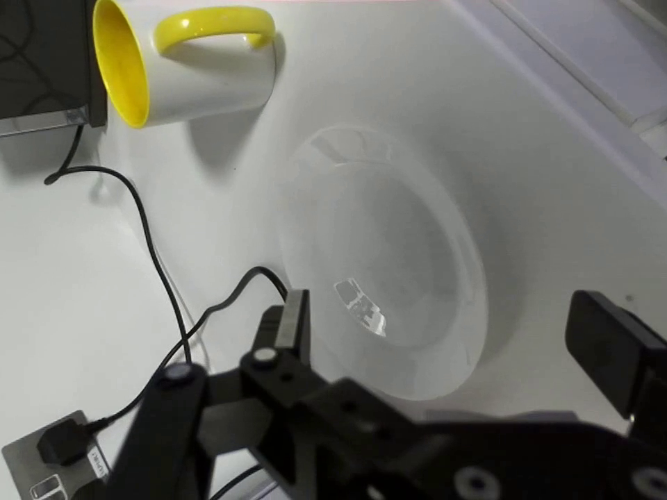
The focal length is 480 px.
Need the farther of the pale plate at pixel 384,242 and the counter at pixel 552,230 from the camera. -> pale plate
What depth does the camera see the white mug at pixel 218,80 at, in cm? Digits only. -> 31.8
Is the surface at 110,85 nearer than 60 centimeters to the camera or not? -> yes
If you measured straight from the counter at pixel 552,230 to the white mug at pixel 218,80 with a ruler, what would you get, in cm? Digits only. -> 22.8
